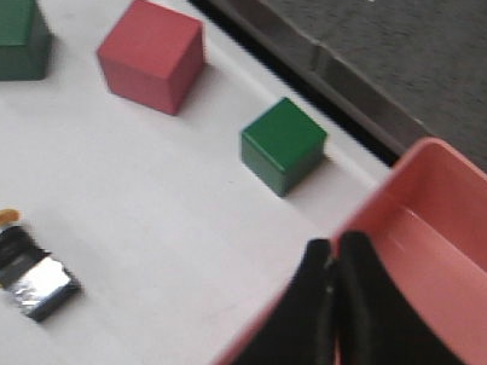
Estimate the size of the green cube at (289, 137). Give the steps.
True span: about 6.1 cm
Edges: (256, 173), (308, 117)
Span in the image = sqrt((308 - 256)^2 + (173 - 117)^2) = 76 px
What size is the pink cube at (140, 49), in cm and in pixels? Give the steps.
True span: about 7.9 cm
Edges: (106, 36), (198, 73)
Span in the image = sqrt((198 - 106)^2 + (73 - 36)^2) = 99 px
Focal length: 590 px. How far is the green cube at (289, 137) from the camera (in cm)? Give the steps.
Depth = focal length * true span / span in the image = 590 * 6.1 / 76 = 47.4 cm
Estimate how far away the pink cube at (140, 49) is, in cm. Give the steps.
Depth = focal length * true span / span in the image = 590 * 7.9 / 99 = 47.1 cm
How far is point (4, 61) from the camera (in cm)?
47.1
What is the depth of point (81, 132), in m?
0.483
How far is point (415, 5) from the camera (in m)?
0.471
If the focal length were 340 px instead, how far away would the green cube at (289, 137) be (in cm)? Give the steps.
Depth = focal length * true span / span in the image = 340 * 6.1 / 76 = 27.3 cm
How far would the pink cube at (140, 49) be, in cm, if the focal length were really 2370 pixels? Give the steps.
Depth = focal length * true span / span in the image = 2370 * 7.9 / 99 = 189.1 cm
